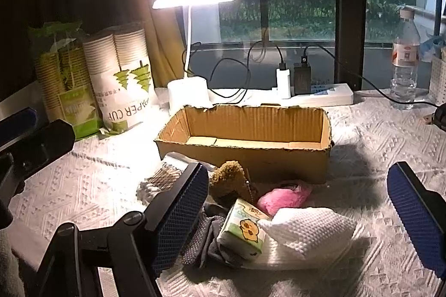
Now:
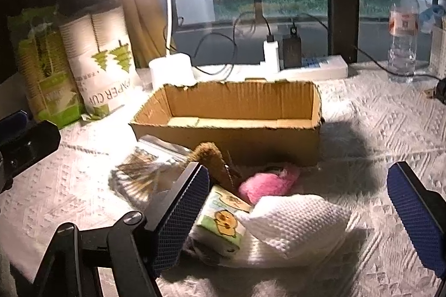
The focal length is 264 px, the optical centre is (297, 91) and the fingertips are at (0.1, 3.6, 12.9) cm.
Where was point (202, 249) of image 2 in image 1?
[228, 253]
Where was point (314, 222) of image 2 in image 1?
[326, 229]
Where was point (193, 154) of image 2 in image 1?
[218, 170]
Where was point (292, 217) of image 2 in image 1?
[308, 225]
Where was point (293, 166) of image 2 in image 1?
[305, 183]
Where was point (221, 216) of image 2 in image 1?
[245, 224]
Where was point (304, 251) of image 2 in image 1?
[317, 254]
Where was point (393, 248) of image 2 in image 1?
[392, 254]
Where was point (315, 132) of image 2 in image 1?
[326, 153]
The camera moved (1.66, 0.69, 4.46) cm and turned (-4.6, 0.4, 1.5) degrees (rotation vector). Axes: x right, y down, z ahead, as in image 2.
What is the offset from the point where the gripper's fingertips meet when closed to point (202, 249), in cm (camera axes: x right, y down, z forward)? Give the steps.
Match in image 1: (228, 253)
Lens distortion: too large to triangulate
Depth: about 19.4 cm
Right of the camera: about -8.5 cm
Down from the camera: about 14.1 cm
From the fingertips = (right, down, depth) - fingertips = (-8.5, 14.1, 19.4) - (0.1, 3.6, 12.9) = (-8.6, 10.5, 6.5) cm
Would closing now pinch that exact spot? no
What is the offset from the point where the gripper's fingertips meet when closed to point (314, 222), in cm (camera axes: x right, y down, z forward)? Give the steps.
Match in image 1: (326, 229)
Lens distortion: too large to triangulate
Depth: about 20.9 cm
Right of the camera: about 1.5 cm
Down from the camera: about 11.3 cm
From the fingertips = (right, down, depth) - fingertips = (1.5, 11.3, 20.9) - (0.1, 3.6, 12.9) = (1.4, 7.7, 8.0) cm
Would closing now pinch that exact spot? no
